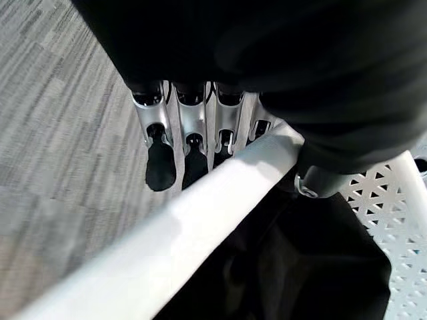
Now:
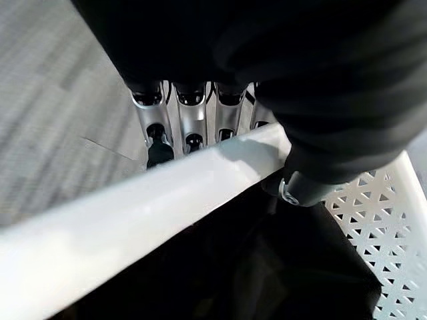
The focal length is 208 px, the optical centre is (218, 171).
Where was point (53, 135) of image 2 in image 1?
[127, 108]
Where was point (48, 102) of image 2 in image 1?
[120, 84]
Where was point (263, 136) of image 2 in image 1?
moved
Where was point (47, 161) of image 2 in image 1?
[126, 127]
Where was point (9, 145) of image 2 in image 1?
[102, 113]
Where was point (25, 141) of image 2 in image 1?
[111, 112]
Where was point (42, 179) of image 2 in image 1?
[124, 140]
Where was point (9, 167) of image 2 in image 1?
[104, 129]
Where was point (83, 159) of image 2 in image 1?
hidden
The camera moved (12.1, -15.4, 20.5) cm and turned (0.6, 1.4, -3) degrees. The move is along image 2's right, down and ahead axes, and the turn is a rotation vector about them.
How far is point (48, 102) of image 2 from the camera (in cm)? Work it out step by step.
In image 1: (120, 84)
Lens distortion: small
Corrected for the turn = (120, 84) rotated by (-0.6, -1.4, 3) degrees = (119, 80)
Parallax in x = 119 - 48 = 71 px
Pixels from centre = 119 - 218 = -99 px
Depth = (focal length * move right - pixels from centre * move ahead) / parallax = (208 * 12.1 - (-99) * 20.5) / 71 = (2516.8 - (-2029.5)) / 71 = 4546.3 / 71 = 64.0 cm
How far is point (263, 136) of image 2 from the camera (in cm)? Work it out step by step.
In image 1: it moved, so can't triangulate
Depth by eye ~ 10.3 cm
